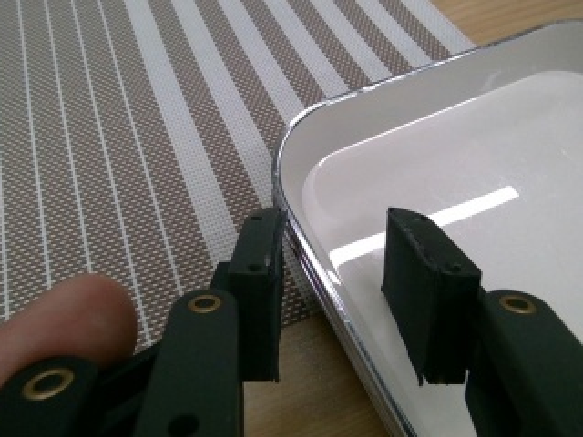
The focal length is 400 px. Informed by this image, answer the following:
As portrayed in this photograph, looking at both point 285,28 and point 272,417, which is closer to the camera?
point 272,417

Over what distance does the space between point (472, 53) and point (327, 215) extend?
0.07 m

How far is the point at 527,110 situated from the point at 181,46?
0.15 metres

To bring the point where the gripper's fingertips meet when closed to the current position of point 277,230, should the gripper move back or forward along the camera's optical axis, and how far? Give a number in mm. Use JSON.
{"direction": "back", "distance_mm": 24}

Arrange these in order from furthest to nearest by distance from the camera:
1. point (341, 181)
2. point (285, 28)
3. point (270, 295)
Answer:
point (285, 28) > point (341, 181) > point (270, 295)

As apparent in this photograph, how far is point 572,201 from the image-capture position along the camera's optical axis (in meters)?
0.12

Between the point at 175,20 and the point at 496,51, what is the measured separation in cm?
14.9

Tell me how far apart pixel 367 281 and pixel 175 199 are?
7.6cm

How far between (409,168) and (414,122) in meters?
0.02

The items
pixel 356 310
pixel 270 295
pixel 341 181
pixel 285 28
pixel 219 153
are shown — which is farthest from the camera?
pixel 285 28

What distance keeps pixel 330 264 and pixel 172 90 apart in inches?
4.46

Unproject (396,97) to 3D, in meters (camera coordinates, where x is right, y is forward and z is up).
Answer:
(0.034, 0.126, 0.039)

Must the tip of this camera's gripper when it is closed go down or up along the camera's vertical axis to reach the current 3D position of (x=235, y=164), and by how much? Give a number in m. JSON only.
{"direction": "up", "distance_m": 0.027}

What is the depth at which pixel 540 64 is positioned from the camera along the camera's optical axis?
153mm

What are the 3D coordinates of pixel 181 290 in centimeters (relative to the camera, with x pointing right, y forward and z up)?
(-3.5, 12.6, -2.3)

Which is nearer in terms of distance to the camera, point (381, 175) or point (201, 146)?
point (381, 175)

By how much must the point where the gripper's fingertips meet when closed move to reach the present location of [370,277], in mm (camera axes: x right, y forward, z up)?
(9, -5, -10)

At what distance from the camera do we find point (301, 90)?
0.17 meters

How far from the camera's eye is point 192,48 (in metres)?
0.19

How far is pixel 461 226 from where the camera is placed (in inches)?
4.64

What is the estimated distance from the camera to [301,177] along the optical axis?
12.1 centimetres

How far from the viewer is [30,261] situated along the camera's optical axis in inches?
5.15

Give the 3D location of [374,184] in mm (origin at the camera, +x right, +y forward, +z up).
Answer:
(26, 125, 11)

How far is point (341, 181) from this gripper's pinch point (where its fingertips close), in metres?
0.02

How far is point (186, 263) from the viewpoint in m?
0.13

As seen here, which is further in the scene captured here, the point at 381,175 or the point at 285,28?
the point at 285,28

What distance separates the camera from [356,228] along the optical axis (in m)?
0.12
